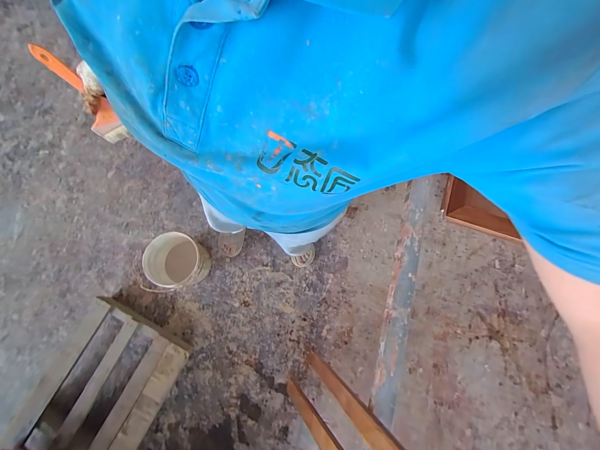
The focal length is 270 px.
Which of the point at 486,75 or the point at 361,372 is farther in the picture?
the point at 361,372

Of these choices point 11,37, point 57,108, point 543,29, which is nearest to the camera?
point 543,29

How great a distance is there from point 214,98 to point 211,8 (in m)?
0.06

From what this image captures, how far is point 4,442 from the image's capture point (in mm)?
959

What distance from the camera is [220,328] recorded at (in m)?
1.19

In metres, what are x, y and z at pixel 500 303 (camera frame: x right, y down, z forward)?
(0.909, 0.357, 1.209)

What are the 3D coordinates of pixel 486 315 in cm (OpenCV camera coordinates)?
(84.5, 41.0, 120.6)

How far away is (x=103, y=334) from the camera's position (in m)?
1.19

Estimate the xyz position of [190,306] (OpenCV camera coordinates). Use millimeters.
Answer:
(-496, 366, 1202)

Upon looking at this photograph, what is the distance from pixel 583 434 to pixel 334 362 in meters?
1.06

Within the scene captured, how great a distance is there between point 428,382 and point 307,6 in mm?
1389

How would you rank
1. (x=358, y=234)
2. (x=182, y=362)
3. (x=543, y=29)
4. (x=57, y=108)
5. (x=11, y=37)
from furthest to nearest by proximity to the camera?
1. (x=11, y=37)
2. (x=57, y=108)
3. (x=358, y=234)
4. (x=182, y=362)
5. (x=543, y=29)

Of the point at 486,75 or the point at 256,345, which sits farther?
the point at 256,345

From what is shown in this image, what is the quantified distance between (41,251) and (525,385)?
2.25 m

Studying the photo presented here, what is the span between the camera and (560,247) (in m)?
0.16

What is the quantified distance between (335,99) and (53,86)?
6.533 ft

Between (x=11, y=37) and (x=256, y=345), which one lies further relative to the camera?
(x=11, y=37)

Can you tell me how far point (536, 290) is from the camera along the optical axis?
121.4 cm

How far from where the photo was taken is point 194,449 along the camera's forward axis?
1.08 m

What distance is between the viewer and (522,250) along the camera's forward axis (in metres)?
1.25

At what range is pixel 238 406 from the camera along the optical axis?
3.675ft

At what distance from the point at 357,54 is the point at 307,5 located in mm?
35

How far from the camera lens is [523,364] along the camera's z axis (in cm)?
115.4
